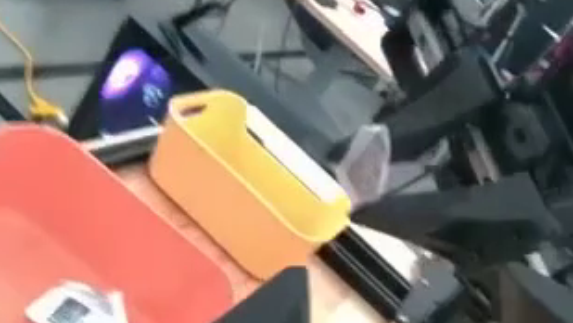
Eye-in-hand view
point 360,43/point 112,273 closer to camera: point 112,273
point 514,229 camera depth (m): 0.236
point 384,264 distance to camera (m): 0.718
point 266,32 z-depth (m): 3.536
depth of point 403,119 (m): 0.250
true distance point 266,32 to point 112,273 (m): 3.174
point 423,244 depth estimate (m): 0.250
